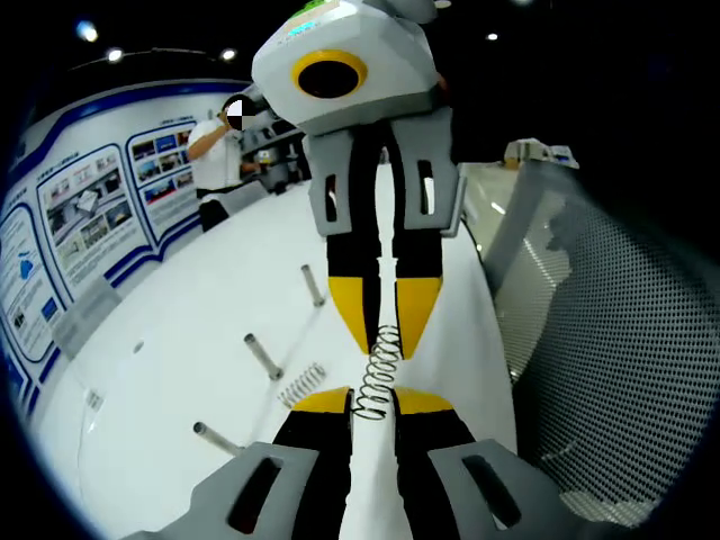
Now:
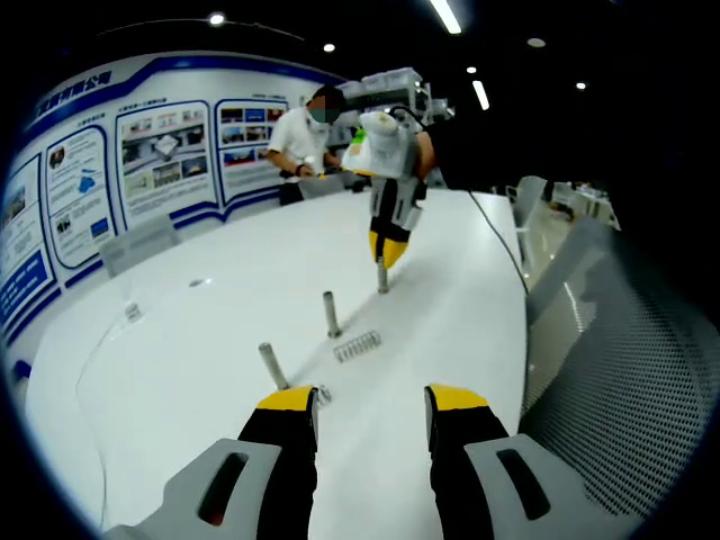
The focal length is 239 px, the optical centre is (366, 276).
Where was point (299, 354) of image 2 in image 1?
[247, 410]
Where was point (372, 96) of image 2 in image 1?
hidden
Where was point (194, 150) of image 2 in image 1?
[114, 197]
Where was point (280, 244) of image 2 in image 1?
[209, 276]
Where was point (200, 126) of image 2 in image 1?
[115, 171]
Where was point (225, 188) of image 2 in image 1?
[153, 227]
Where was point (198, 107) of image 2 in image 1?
[109, 151]
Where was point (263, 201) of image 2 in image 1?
[194, 228]
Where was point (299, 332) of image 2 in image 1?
[241, 381]
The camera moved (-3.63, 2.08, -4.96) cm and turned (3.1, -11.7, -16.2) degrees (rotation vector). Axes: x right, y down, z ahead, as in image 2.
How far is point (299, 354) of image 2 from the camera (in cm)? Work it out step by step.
Match in image 1: (247, 410)
Lens distortion: too large to triangulate
Depth by eye ≈ 25.3 cm
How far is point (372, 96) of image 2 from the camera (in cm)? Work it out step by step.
Match in image 1: hidden, so can't triangulate
Depth by eye ≈ 201.2 cm
